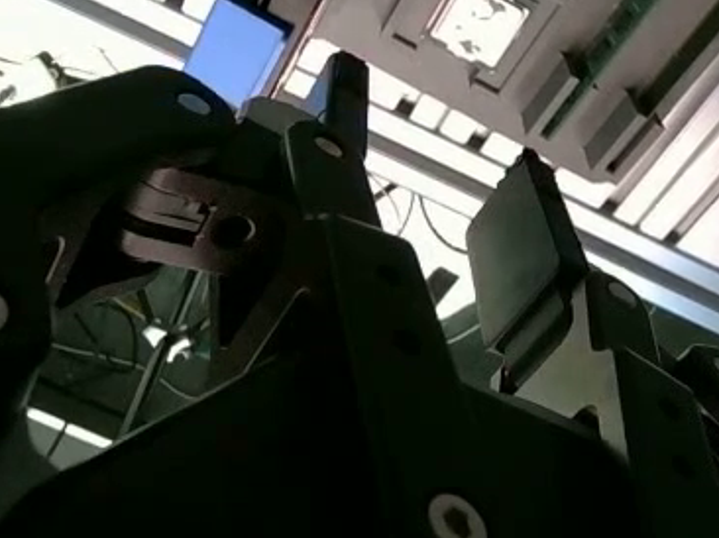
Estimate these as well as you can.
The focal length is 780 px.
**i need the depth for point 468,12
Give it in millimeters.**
325 millimeters

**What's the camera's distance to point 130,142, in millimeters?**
95 millimeters

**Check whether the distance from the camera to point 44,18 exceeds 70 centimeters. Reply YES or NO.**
NO

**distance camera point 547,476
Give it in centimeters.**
8.5 centimeters

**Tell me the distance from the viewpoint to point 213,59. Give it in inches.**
7.8 inches

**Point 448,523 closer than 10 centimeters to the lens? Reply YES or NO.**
YES

